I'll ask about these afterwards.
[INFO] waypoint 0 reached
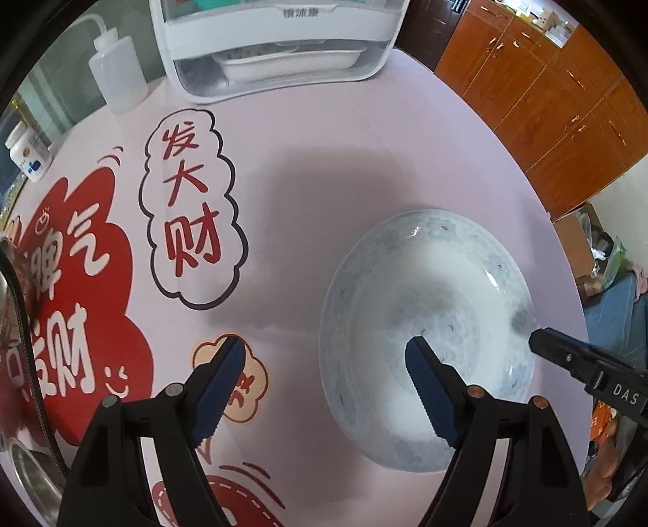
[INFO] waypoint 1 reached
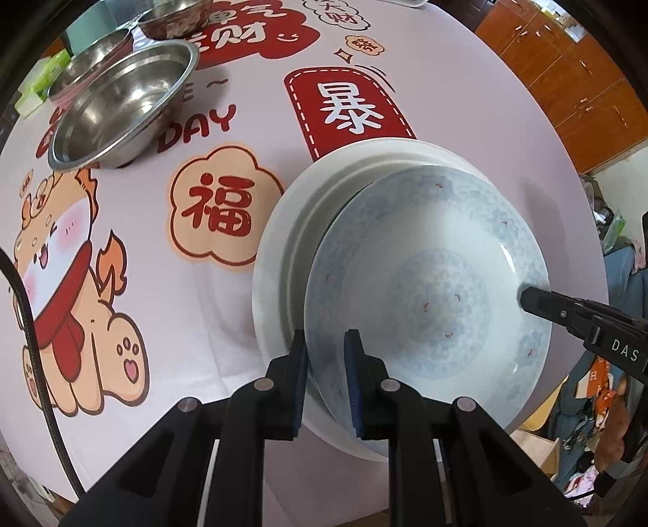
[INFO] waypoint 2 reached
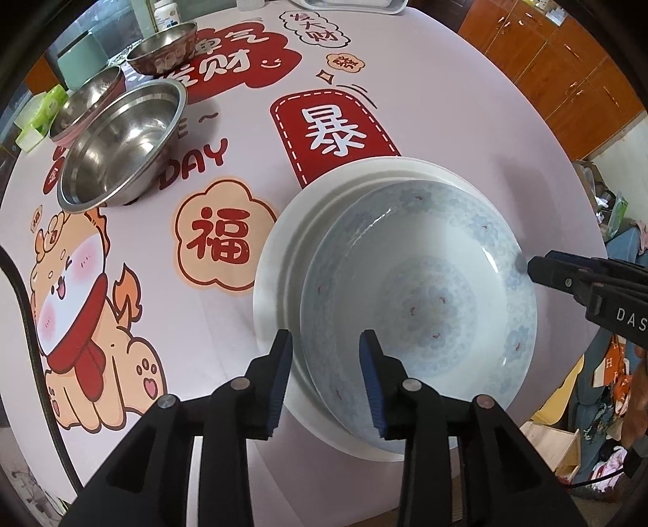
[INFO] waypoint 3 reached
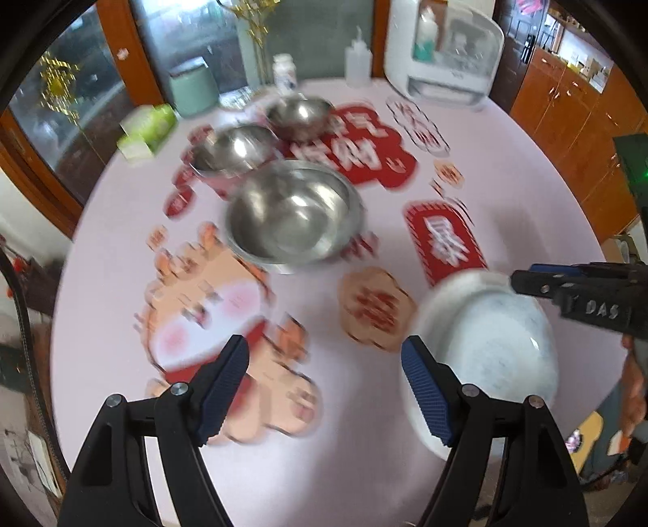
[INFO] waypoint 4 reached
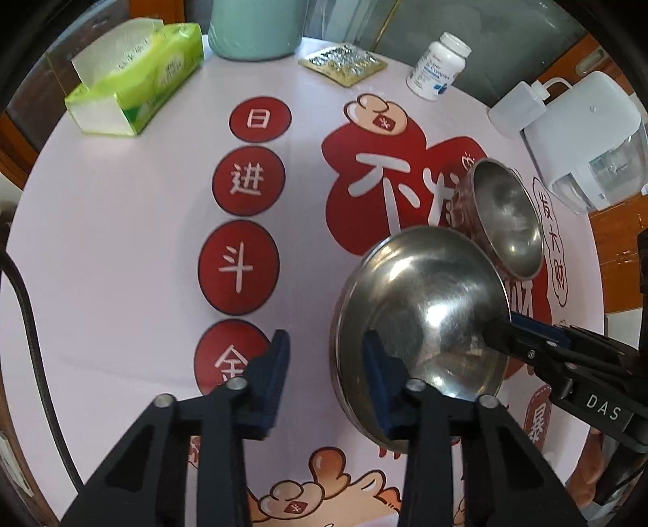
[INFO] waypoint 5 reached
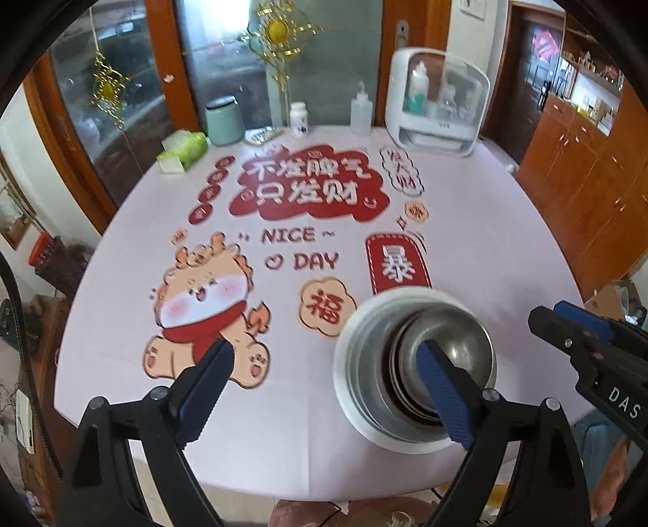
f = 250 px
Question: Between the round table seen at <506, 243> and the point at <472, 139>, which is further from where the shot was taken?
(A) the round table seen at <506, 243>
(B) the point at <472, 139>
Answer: B

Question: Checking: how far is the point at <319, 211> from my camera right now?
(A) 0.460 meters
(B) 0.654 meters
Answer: A

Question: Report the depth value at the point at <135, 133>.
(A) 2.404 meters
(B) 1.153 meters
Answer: B

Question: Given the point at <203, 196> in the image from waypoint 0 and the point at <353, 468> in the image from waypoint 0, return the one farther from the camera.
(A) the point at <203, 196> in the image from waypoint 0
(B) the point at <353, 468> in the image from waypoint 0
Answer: A

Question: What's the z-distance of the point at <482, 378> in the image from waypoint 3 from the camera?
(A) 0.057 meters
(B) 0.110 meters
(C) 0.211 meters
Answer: C

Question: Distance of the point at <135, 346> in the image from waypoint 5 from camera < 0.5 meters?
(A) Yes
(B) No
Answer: A

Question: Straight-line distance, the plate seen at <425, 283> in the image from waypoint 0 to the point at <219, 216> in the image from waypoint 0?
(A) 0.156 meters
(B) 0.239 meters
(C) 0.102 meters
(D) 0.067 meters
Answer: A

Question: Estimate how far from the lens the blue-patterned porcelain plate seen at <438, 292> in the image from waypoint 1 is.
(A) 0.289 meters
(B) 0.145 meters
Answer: B

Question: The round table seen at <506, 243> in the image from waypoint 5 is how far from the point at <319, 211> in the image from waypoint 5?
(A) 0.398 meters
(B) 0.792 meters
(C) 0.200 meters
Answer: A

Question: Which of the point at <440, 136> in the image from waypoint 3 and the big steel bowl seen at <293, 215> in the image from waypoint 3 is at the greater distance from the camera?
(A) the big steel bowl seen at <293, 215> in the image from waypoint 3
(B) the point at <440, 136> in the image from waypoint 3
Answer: B

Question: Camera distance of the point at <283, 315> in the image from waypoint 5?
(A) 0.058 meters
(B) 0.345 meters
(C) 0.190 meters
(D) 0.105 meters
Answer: B

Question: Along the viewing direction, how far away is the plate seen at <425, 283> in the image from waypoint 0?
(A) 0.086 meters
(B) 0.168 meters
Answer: B

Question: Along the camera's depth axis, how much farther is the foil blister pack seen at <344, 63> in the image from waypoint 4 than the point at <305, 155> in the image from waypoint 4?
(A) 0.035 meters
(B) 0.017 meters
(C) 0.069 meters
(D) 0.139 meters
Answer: A

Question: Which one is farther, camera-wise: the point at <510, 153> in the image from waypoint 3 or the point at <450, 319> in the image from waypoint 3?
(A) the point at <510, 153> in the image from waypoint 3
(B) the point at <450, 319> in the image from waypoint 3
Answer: A

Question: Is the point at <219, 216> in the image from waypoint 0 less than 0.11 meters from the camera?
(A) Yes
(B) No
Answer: B

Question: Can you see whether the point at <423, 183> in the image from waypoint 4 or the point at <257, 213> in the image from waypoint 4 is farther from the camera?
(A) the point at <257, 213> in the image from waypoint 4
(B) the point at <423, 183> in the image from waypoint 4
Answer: B

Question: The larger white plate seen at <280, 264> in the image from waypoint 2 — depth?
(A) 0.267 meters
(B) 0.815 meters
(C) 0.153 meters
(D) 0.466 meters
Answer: C

